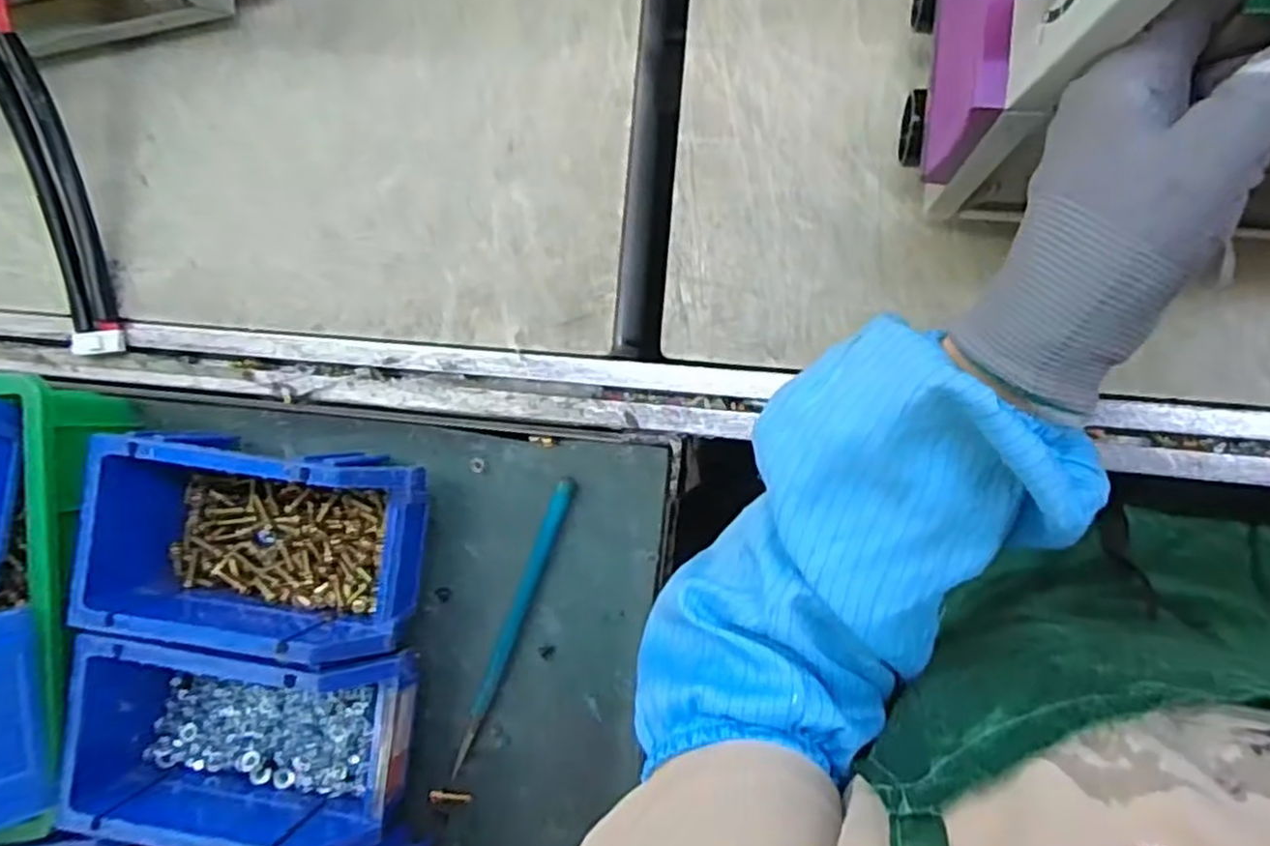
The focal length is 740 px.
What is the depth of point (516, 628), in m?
0.413
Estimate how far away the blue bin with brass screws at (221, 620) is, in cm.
40.4
